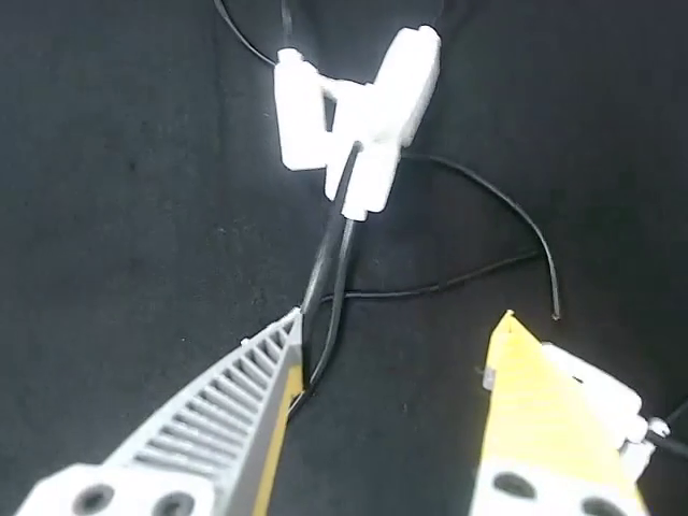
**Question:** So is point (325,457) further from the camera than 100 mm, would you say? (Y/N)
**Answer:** Y

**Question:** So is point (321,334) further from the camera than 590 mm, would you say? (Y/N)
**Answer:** N

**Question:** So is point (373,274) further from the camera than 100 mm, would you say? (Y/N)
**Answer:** Y

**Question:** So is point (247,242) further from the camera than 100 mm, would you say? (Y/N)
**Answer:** Y

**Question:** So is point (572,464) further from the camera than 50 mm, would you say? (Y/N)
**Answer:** Y

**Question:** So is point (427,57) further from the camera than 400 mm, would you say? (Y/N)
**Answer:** N

